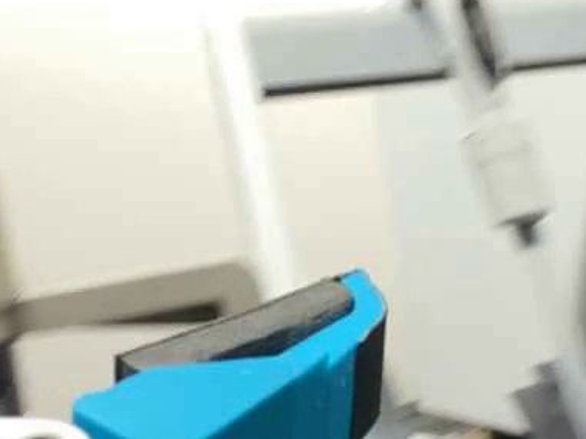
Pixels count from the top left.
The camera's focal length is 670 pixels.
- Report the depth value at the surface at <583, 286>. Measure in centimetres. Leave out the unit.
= 54.5
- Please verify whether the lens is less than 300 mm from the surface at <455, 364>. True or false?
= false
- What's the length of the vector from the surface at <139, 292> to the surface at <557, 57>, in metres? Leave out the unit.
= 0.317
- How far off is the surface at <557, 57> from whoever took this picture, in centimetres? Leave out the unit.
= 45.7
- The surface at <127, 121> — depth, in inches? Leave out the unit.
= 34.7
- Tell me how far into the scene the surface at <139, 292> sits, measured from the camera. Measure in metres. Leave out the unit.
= 0.329
